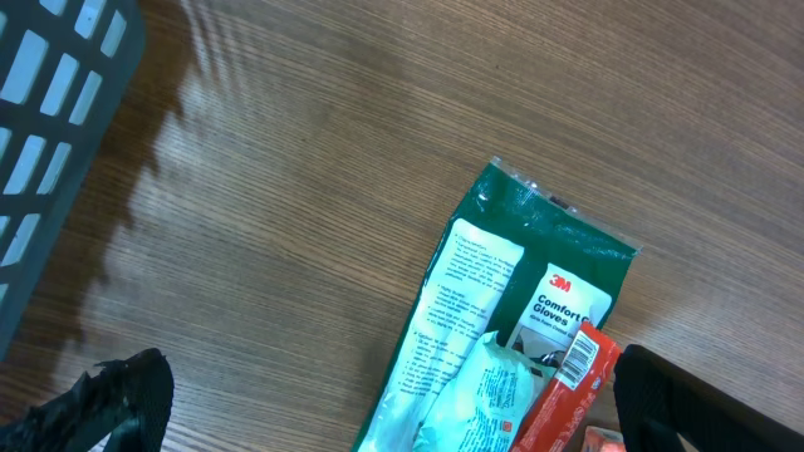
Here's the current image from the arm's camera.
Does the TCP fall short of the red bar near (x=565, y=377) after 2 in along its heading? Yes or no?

Yes.

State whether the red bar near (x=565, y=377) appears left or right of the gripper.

Right.

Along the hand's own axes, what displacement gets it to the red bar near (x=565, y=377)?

3.8 in to the right, 4.5 in down, 4.2 in forward.

